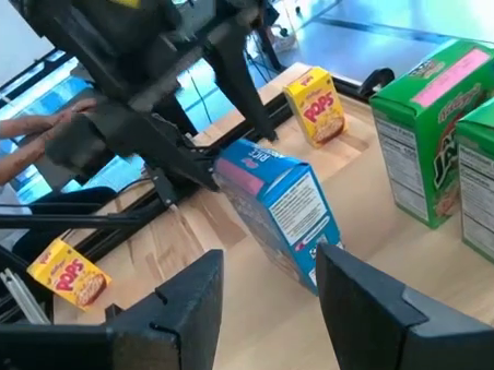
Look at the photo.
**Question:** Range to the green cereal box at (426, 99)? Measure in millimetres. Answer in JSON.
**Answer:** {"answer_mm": 219}

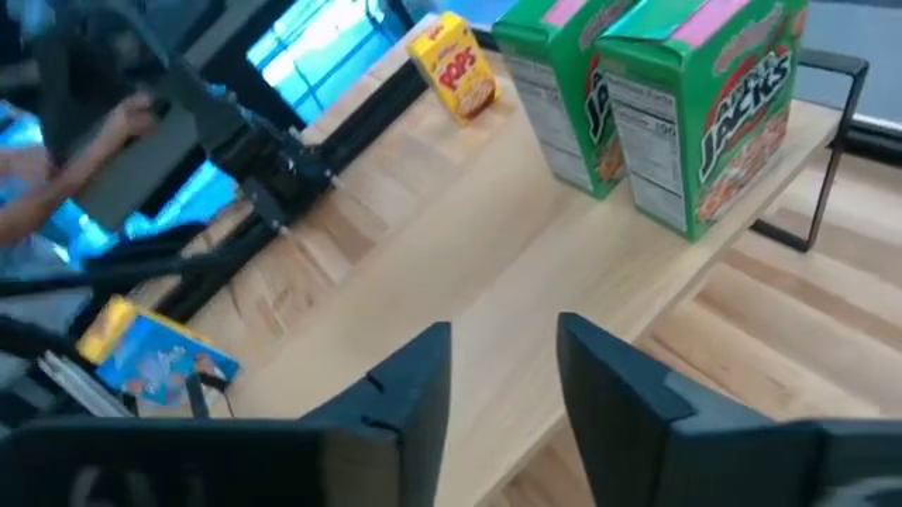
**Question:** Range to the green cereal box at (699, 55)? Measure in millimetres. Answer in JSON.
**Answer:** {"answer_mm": 164}

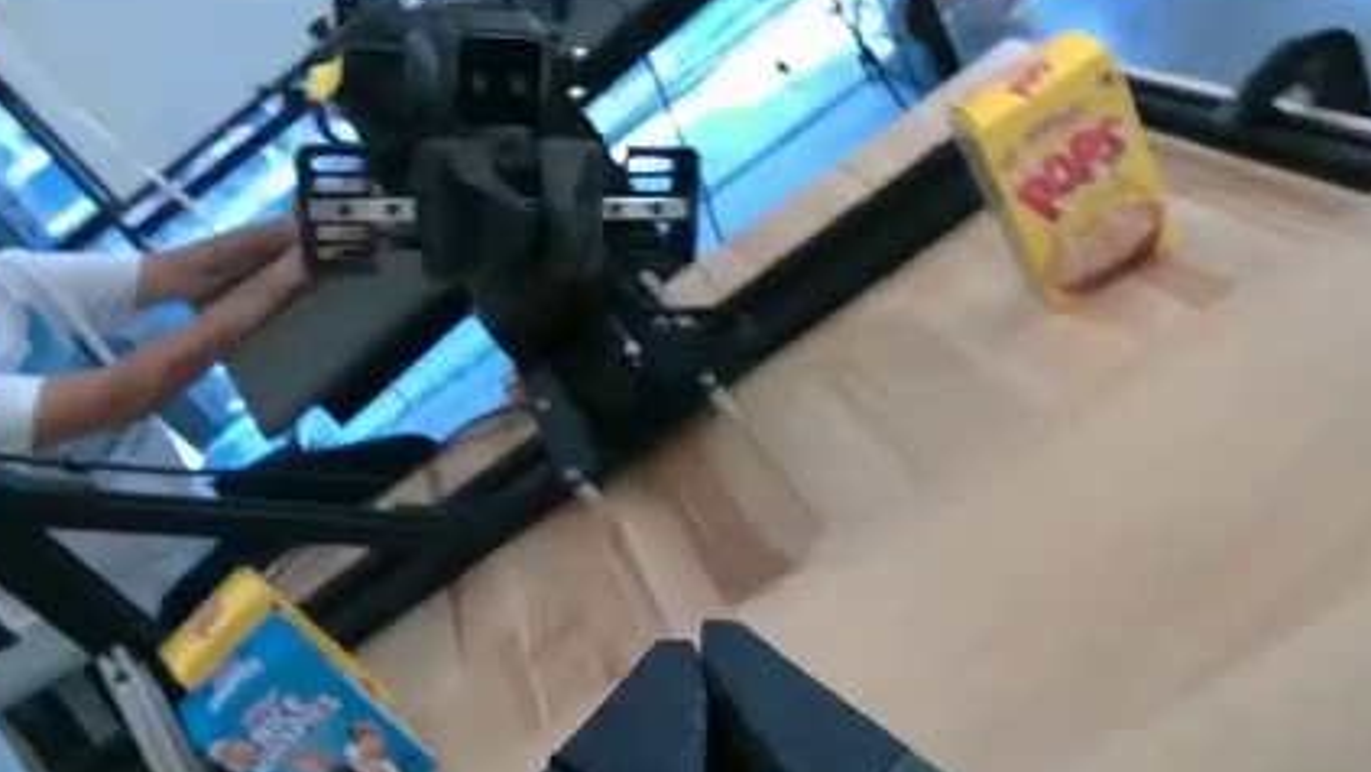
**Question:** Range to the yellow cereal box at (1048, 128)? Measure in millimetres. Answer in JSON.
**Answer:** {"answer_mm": 520}

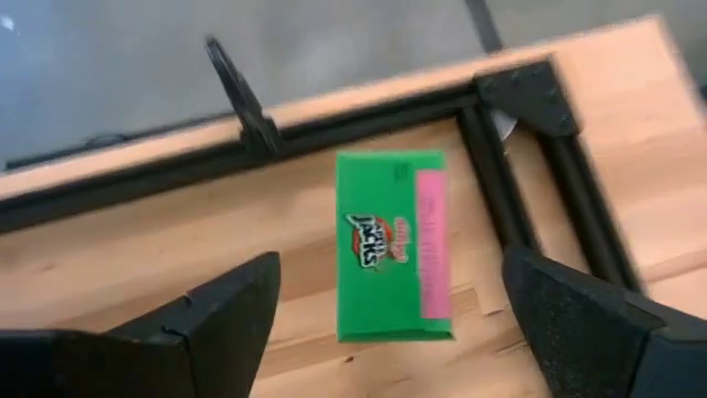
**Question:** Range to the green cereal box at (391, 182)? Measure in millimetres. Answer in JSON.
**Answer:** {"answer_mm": 132}

